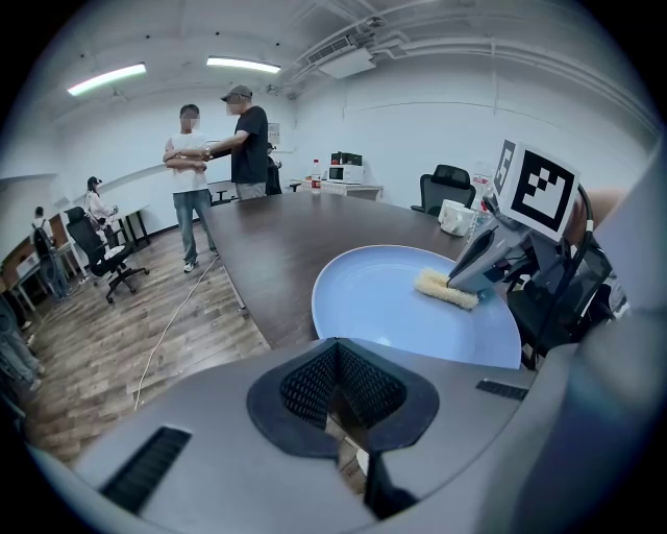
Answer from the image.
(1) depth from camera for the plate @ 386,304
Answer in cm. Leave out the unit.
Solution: 19.3
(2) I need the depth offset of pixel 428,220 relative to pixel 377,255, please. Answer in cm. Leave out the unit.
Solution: 31.8
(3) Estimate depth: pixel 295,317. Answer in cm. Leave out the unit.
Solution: 17.3
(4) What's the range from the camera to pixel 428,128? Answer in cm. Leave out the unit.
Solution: 183.5
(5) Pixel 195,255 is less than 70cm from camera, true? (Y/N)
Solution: N
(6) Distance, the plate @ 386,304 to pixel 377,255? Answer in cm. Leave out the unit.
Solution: 9.7
